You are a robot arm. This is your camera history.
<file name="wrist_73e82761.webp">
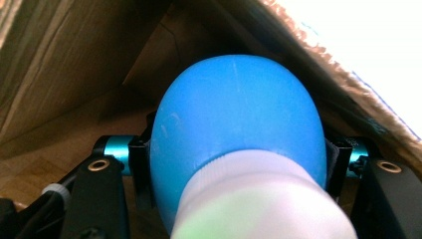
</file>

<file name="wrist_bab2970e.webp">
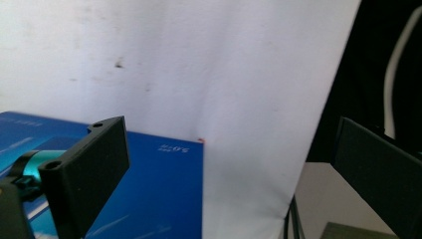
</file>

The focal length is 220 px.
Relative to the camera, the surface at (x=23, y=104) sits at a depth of 0.260 m.
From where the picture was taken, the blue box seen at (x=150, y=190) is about 0.175 m away.
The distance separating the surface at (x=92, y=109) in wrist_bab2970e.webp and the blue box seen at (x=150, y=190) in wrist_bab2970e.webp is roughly 0.150 m.
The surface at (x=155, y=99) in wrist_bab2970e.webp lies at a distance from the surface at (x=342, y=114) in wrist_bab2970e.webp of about 0.333 m.
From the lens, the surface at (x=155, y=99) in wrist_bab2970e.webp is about 0.264 m away.
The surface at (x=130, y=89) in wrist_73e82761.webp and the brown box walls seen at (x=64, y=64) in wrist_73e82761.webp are 0.128 m apart.
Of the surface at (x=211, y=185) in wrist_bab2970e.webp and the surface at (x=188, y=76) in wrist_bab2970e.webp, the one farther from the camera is the surface at (x=211, y=185) in wrist_bab2970e.webp.
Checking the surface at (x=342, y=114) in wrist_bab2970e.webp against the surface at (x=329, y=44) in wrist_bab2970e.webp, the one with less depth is the surface at (x=329, y=44) in wrist_bab2970e.webp.
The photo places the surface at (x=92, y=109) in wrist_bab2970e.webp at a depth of 0.265 m.
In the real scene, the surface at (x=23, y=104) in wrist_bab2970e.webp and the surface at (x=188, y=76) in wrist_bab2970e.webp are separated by 0.203 m, point to point.
